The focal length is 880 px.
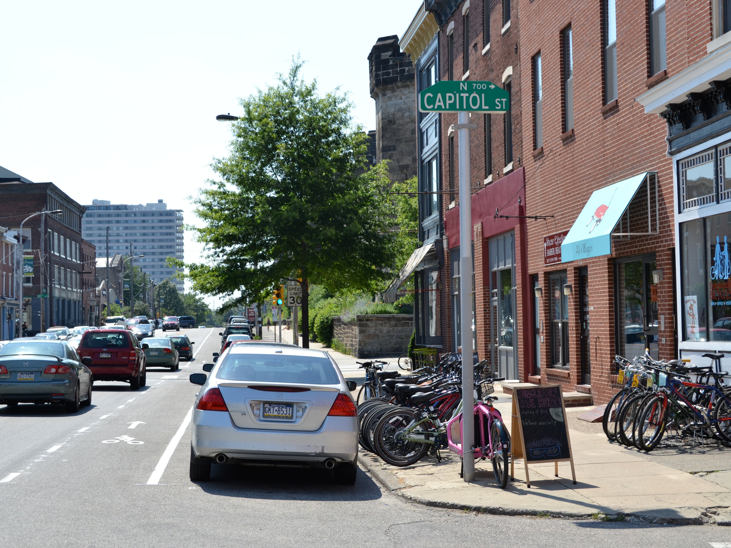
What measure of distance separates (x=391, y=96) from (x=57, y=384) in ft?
117

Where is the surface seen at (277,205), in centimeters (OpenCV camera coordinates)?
(-309, -241, 3085)

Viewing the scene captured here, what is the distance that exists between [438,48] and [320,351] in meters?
19.7

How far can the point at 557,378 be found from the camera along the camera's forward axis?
59.3ft

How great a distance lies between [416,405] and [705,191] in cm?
505

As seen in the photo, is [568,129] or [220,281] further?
[220,281]

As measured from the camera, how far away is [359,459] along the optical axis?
11251 mm

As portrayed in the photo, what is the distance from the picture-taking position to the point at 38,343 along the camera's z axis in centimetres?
1788

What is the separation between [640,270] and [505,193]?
7.00 meters

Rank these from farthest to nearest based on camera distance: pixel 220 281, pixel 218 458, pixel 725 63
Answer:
pixel 220 281, pixel 725 63, pixel 218 458

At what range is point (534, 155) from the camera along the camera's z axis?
19.2 m

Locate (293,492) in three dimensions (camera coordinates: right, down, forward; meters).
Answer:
(-0.75, 2.26, 9.07)

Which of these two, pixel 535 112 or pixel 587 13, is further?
pixel 535 112

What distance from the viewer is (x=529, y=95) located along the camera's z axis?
19.6 metres

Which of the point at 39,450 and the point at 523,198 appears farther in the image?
the point at 523,198

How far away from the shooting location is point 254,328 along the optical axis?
72241mm

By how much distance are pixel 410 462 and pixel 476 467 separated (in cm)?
81

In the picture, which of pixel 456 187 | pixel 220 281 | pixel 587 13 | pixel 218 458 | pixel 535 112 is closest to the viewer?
pixel 218 458

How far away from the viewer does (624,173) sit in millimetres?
14655

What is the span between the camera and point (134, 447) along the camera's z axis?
1205 cm

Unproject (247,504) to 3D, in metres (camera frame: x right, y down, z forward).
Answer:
(-1.10, 2.16, 8.21)

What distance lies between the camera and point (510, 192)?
2081cm

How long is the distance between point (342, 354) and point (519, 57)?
2416 centimetres
